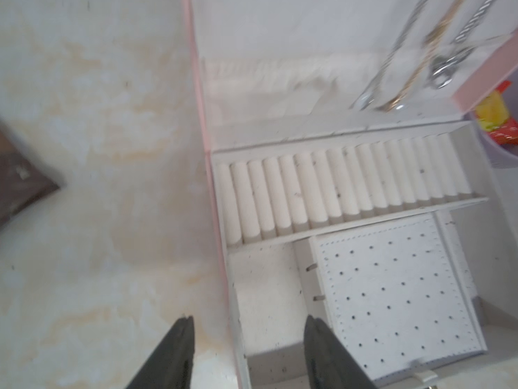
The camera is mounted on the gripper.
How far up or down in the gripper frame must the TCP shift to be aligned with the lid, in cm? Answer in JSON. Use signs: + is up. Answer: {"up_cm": 10.1}
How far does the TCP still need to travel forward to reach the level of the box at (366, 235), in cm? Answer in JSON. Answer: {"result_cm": 8.4}
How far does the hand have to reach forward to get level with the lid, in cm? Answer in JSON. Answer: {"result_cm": 8.3}
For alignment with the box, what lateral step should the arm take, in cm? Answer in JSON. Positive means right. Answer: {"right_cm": 9.5}
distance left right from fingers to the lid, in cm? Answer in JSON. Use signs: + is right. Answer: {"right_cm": 2.9}
